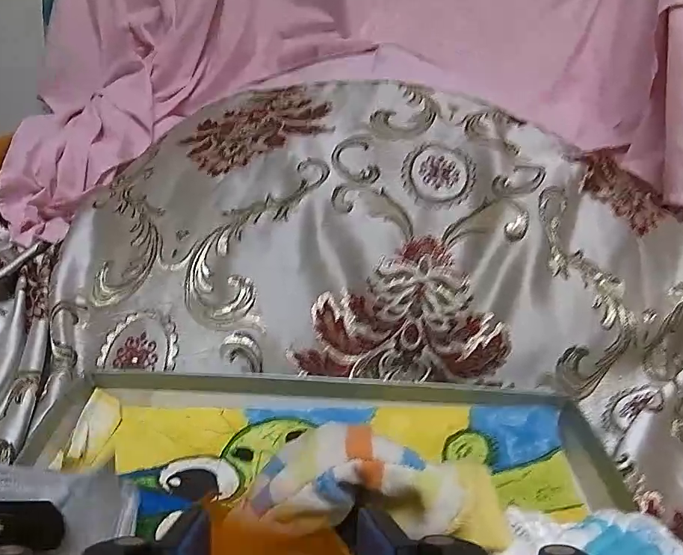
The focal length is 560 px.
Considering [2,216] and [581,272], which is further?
[2,216]

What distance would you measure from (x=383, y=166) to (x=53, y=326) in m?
0.31

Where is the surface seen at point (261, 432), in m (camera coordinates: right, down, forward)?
(-0.053, 0.102, 0.354)

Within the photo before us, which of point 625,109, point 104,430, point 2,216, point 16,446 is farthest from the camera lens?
point 625,109

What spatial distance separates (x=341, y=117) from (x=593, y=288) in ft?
0.94

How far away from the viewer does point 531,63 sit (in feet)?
2.47

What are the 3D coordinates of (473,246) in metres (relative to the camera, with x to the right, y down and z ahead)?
(0.103, -0.026, 0.430)

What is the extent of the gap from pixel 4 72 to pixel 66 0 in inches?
11.41

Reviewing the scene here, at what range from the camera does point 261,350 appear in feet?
1.31

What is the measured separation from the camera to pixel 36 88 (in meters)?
1.02

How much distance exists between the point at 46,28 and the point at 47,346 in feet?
2.99

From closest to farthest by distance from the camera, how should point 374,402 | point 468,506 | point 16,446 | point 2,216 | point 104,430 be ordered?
point 468,506 < point 16,446 < point 104,430 < point 374,402 < point 2,216

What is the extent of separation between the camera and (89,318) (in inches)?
16.09

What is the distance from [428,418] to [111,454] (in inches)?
8.47

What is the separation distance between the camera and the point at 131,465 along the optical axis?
319mm

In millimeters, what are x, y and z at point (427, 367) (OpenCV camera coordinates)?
(65, 66, 414)

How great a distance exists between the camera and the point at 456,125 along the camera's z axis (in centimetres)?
52.9

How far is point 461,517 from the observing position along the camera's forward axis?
0.20m

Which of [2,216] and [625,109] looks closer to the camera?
[2,216]

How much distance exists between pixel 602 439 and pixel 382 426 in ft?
0.52

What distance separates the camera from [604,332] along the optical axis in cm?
39.6

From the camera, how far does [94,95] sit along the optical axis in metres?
0.79

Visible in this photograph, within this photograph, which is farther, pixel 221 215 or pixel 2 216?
pixel 2 216
